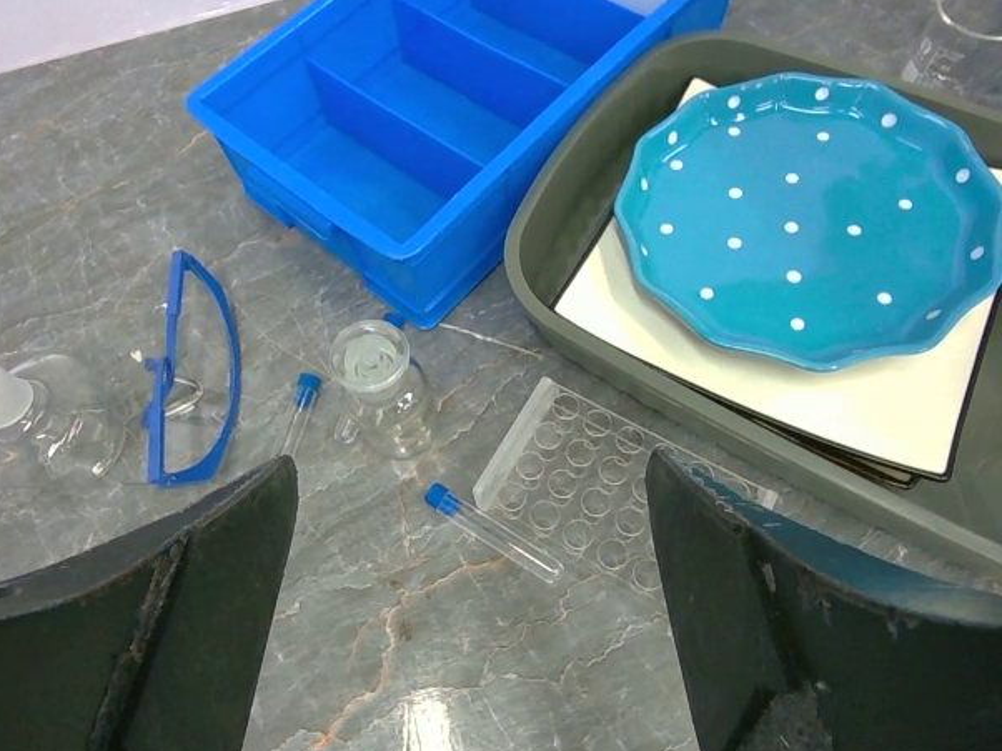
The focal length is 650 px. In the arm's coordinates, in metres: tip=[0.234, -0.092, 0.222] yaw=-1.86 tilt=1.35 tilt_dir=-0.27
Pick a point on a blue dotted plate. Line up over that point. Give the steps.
Blue dotted plate: pixel (811, 218)
Going straight down, the gripper lands at: (512, 609)
Error right in the picture ≈ 0.175 m
Error up in the picture ≈ 0.197 m
Picture right, in the arm's axes = (cos(yaw), sin(yaw)) = (cos(-1.86), sin(-1.86)) = (-0.285, -0.958)
Picture up, in the arm's axes = (-sin(yaw), cos(yaw)) = (0.958, -0.285)
Move = error right × picture right + error up × picture up = 0.175 × (-0.285, -0.958) + 0.197 × (0.958, -0.285) = (0.139, -0.224) m
Target = tip + move = (0.234, -0.092) + (0.139, -0.224) = (0.373, -0.316) m
Distance to move = √(0.139² + (-0.224)²) = 0.264 m
Lined up before moving (within 0.02 m)? 0.264 ≥ 0.02, so no
